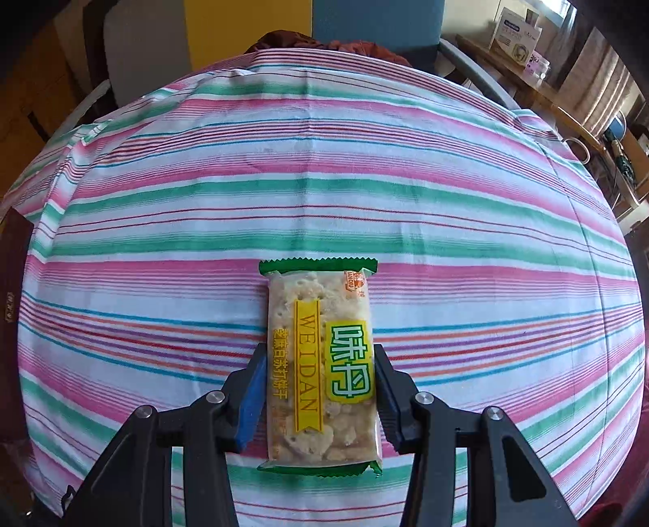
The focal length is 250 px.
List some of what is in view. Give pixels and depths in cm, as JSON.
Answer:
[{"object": "striped tablecloth", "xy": [325, 195], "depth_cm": 15.9}]

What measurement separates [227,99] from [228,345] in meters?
0.237

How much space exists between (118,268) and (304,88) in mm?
236

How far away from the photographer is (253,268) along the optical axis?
0.140 metres

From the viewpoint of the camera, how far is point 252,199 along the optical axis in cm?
15.7

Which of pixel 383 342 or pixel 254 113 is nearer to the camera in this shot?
pixel 383 342

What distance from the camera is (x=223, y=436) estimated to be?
2.46 inches

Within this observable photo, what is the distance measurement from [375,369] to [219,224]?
12.6cm

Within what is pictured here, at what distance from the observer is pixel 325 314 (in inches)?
4.41

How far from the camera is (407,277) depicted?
14.0 centimetres

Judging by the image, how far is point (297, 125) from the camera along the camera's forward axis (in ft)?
0.606

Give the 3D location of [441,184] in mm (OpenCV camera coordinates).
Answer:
(95, -77, 167)

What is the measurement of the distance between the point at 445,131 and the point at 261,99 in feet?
0.615

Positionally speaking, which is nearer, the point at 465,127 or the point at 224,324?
the point at 224,324

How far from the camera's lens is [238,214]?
0.153 m

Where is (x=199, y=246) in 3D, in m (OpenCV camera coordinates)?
(-0.076, -0.024, 0.144)

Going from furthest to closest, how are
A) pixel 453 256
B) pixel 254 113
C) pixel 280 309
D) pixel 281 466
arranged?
1. pixel 254 113
2. pixel 453 256
3. pixel 280 309
4. pixel 281 466

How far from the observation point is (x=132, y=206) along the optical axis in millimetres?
155
